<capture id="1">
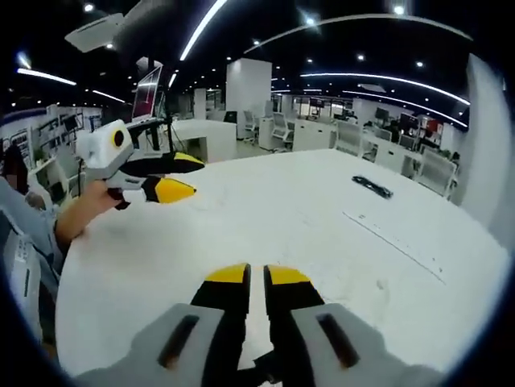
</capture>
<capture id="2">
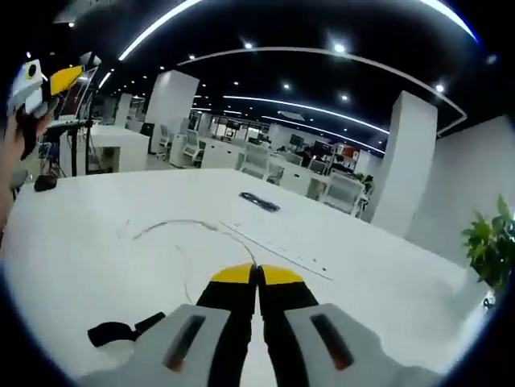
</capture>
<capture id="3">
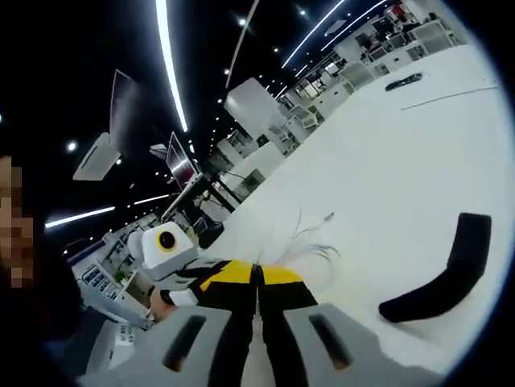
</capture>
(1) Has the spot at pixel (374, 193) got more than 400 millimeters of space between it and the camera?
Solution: no
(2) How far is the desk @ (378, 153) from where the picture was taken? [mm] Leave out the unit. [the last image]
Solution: 200
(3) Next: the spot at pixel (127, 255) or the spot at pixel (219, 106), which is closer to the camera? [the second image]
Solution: spot at pixel (127, 255)
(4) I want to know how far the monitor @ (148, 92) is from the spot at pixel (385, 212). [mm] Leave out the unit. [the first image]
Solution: 971
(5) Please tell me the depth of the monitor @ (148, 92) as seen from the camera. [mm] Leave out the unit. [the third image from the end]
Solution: 554
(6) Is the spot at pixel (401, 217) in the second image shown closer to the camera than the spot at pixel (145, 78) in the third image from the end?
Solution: no
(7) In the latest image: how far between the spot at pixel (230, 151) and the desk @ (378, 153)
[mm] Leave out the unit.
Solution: 5202
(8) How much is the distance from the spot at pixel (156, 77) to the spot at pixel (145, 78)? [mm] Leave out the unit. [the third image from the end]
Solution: 177
